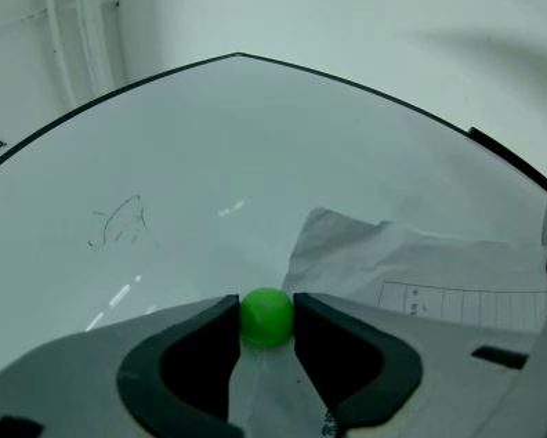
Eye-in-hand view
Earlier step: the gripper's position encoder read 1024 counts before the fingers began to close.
Operator: Estimate the camera's range to the small green ball at pixel (265, 315). Give it in cm. No need to be exact.
Robot: 10 cm
Operator: So how far away from us is the point at (178, 264) in this picture in cm? No need to be exact.
Robot: 12 cm
Operator: Say whether the point at (123, 49) is located less than 80 cm from the camera that shot this. (Y/N)
Robot: N
Operator: Please tell me the depth of the point at (392, 173) as seen from the camera. Give it in cm. No need to be exact.
Robot: 19 cm
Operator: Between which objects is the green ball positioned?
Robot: The green ball is positioned between the two black fingers of the gripper.
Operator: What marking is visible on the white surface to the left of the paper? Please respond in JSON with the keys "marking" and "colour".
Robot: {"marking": "hand-drawn scribble", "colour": "black"}
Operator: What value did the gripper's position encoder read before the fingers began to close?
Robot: The gripper's position encoder read 1024 counts.
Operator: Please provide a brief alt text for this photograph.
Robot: A robotic gripper holds a green ball above a glossy white surface with a sheet of paper on it.
